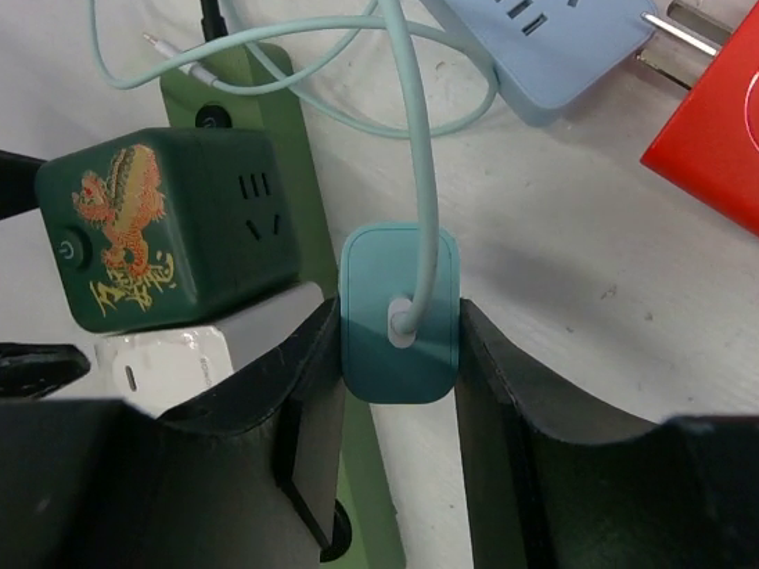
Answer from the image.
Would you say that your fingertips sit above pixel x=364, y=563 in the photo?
Yes.
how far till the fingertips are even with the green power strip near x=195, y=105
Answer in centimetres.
9.6cm.
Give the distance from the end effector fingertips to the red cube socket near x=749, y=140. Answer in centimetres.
9.2cm.
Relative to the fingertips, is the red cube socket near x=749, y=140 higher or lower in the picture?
Higher.
